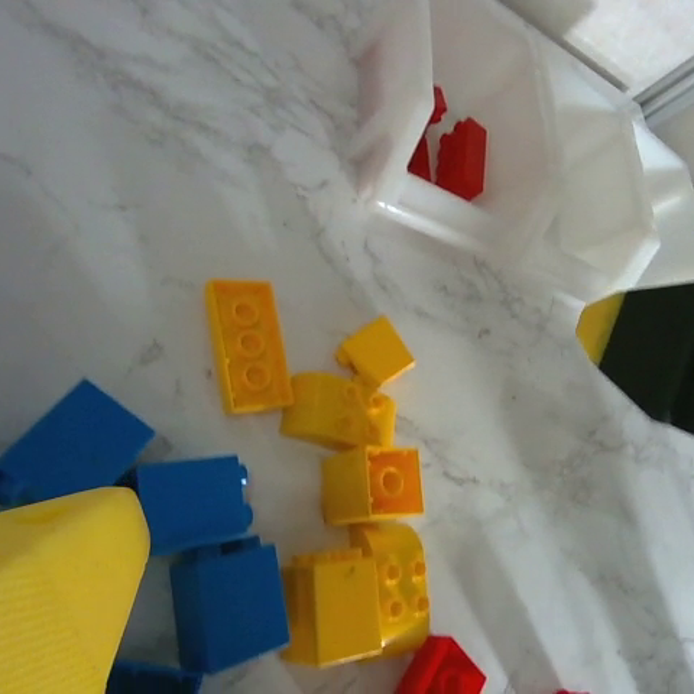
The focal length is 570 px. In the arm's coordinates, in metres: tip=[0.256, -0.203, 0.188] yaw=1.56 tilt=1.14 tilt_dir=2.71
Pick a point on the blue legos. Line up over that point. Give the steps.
Blue legos: at (194, 499)
Where the gripper would land: (125, 572)
Gap right in the image ≈ 0.010 m
Gap up in the image ≈ 0.024 m
Image right, in the arm's axes = (cos(yaw), sin(yaw)) = (cos(1.56), sin(1.56)) = (0.011, 1.000)
Image up, in the arm's axes = (-sin(yaw), cos(yaw)) = (-1.000, 0.011)
Move = gap right × image right + gap up × image up = 0.010 × (0.011, 1.000) + 0.024 × (-1.000, 0.011) = (-0.024, 0.010) m
New position = tip + move = (0.256, -0.203) + (-0.024, 0.010) = (0.232, -0.193) m
Length of the move = √((-0.024)² + 0.010²) = 0.026 m
Lined up before the move (within 0.02 m)? 0.026 ≥ 0.02, so no
